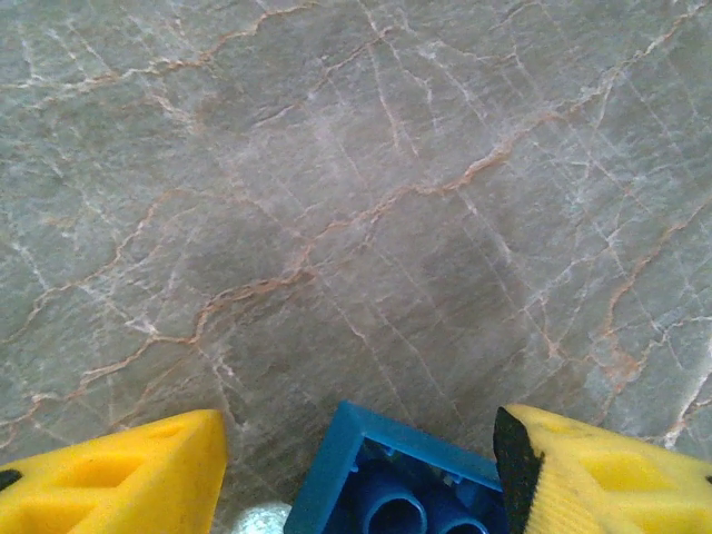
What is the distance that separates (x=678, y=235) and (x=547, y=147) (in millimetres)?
50

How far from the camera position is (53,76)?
0.092m

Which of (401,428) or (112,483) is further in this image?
(401,428)

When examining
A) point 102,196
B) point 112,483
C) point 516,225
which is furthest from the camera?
point 516,225

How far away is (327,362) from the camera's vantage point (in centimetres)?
10.5

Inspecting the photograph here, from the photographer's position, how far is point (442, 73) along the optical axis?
0.112 metres

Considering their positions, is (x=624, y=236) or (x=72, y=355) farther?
(x=624, y=236)

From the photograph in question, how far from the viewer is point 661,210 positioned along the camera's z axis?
127mm

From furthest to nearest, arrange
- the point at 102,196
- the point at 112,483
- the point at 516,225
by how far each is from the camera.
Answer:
the point at 516,225, the point at 102,196, the point at 112,483

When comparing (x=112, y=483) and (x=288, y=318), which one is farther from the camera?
(x=288, y=318)

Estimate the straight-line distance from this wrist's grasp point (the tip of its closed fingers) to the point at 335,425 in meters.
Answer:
0.008

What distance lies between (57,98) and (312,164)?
5.6 centimetres

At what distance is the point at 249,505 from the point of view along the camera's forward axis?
0.101 m

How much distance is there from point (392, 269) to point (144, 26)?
7.9 centimetres

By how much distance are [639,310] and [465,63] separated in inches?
3.35

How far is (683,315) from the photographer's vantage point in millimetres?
128

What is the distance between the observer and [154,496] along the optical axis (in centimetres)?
6.5

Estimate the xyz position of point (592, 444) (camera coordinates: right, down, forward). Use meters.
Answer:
(0.040, 0.029, 0.072)

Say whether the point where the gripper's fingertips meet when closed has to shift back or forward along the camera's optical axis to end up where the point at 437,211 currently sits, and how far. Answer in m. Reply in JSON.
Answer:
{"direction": "forward", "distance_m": 0.018}

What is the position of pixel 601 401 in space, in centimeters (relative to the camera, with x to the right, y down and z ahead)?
(7.0, 3.7, 12.2)

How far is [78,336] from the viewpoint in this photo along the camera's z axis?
3.66 inches

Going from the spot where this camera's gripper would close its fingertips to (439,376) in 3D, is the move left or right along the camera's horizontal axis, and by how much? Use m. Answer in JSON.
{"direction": "right", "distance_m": 0.022}

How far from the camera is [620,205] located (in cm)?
12.3

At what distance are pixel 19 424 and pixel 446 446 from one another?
93mm

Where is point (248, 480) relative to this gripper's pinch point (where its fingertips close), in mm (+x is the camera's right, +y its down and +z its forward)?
(-25, 14, 7)

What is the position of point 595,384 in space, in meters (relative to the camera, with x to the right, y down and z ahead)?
(0.069, 0.033, 0.121)

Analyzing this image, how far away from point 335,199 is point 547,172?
2.34 inches
